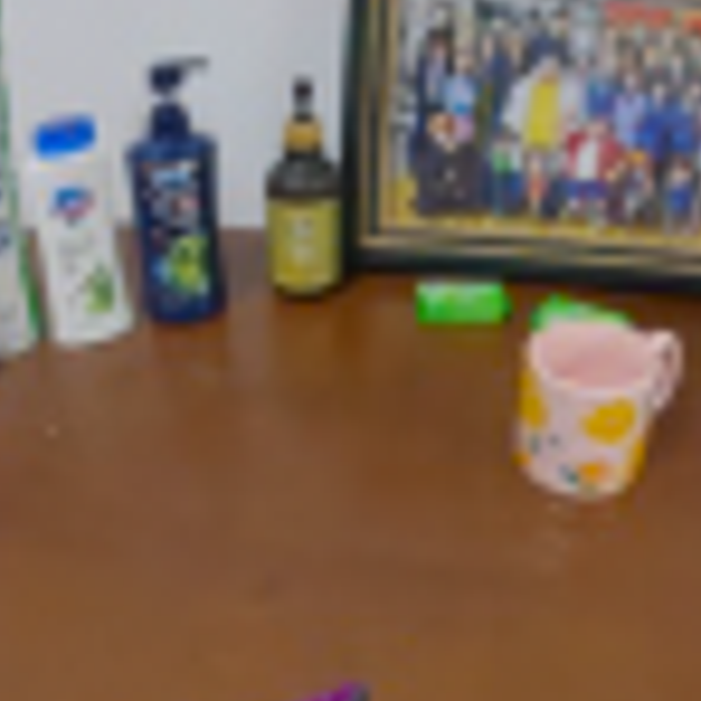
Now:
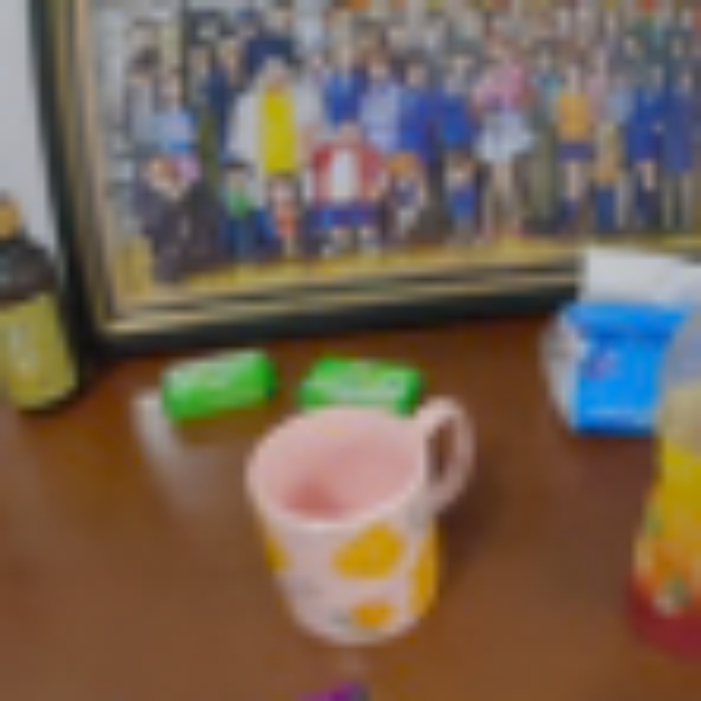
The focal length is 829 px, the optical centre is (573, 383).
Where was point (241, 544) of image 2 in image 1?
[481, 418]
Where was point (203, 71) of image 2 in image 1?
[489, 52]
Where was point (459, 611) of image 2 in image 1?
[644, 498]
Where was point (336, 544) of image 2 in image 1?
[587, 409]
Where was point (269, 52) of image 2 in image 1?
[547, 49]
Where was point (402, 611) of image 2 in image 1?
[616, 476]
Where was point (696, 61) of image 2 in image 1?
out of view
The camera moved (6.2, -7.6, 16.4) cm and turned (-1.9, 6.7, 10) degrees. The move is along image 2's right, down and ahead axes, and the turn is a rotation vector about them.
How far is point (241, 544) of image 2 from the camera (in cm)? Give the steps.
Match in image 1: (481, 418)
Lens distortion: too large to triangulate
Estimated depth ≈ 48.3 cm
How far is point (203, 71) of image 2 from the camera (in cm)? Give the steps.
Match in image 1: (489, 52)
Lens distortion: too large to triangulate
Estimated depth ≈ 55.9 cm
